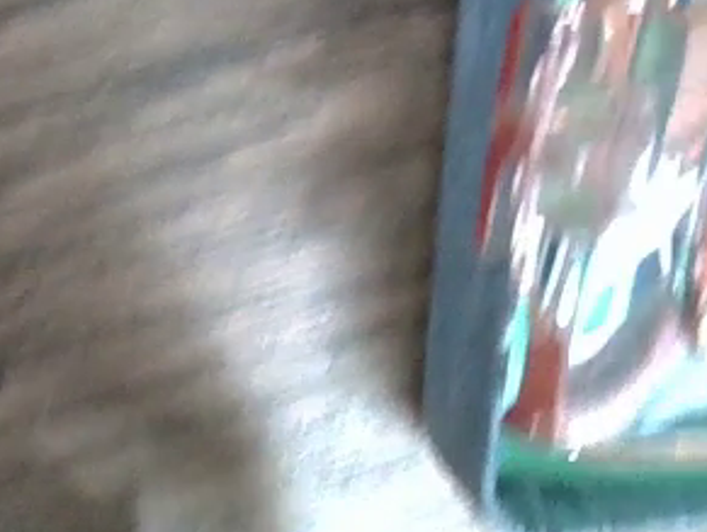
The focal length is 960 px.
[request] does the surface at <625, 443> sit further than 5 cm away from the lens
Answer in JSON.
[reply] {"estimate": true}
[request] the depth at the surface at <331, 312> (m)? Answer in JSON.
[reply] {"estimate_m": 0.097}
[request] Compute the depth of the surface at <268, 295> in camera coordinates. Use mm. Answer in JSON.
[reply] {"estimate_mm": 94}
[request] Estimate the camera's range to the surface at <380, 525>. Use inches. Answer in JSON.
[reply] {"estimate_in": 4.3}
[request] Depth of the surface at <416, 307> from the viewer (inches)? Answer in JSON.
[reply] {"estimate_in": 4.0}
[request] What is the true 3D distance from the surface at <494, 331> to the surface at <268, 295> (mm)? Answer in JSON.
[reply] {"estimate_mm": 22}
